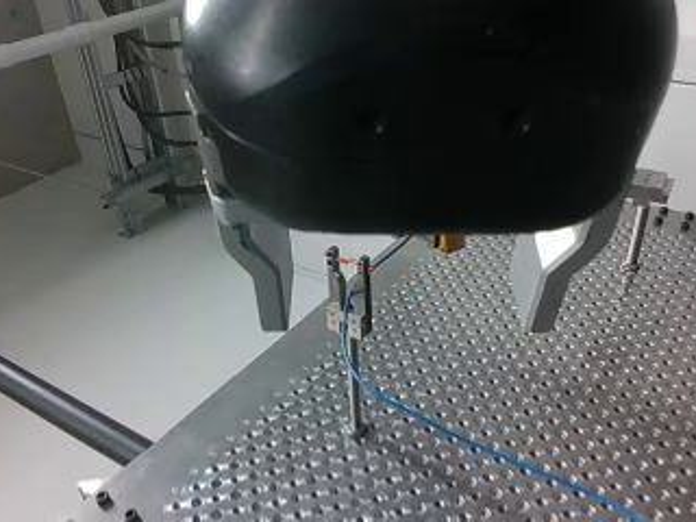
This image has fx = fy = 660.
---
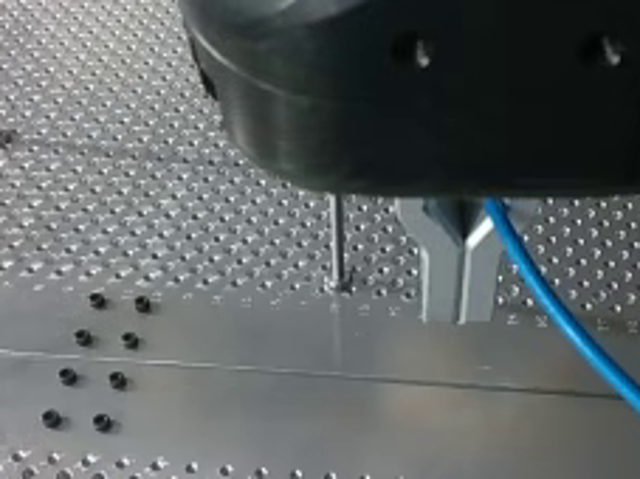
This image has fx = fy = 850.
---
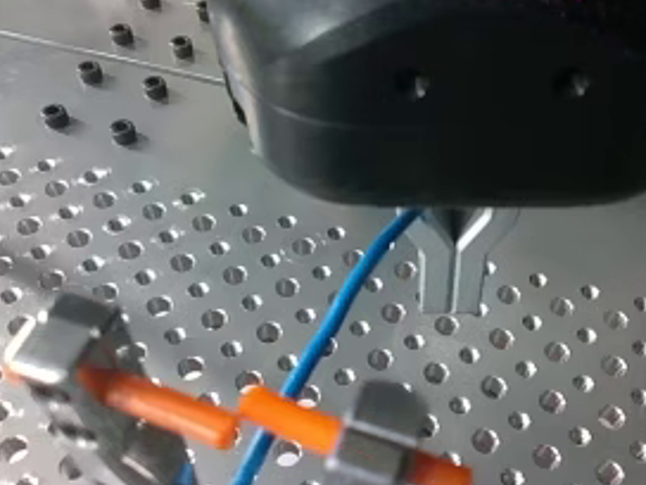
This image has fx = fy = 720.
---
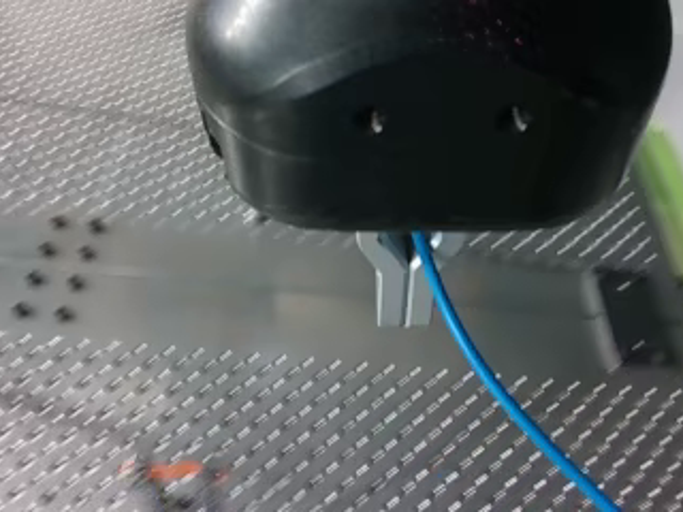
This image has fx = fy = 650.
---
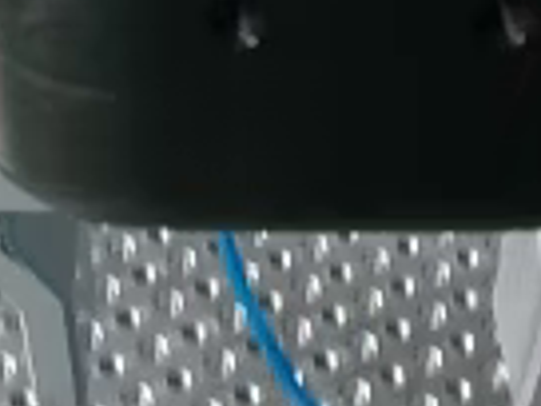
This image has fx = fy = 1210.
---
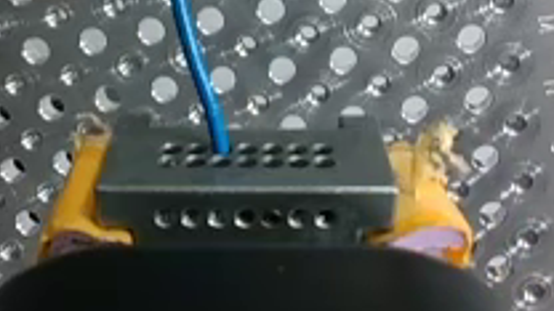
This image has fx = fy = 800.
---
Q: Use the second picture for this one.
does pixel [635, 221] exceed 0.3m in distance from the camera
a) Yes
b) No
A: a
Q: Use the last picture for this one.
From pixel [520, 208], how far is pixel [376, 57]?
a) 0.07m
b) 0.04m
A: a
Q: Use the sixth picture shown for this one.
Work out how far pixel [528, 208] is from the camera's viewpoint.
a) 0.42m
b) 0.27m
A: b
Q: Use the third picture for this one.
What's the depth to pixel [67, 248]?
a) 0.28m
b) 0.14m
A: a
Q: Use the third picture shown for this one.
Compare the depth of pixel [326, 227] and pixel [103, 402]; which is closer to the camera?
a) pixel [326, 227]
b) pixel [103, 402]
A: b
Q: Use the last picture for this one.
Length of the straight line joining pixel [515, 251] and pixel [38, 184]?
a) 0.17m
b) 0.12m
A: a
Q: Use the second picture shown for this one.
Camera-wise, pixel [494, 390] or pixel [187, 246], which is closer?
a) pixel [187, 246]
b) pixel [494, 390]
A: b
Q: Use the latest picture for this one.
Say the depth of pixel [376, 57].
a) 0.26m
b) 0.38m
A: a
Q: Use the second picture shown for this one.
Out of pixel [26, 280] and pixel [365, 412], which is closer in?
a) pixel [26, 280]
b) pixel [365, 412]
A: b
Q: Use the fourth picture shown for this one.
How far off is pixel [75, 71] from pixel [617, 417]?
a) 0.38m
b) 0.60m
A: b
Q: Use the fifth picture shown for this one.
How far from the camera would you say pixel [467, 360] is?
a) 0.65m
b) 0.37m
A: b
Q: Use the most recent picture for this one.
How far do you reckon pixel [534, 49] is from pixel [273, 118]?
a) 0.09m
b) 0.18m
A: a
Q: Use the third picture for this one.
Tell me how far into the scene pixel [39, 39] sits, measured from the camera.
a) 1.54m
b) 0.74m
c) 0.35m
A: c
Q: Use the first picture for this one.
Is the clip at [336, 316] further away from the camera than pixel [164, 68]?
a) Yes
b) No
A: b
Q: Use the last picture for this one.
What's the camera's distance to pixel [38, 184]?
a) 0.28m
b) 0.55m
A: a
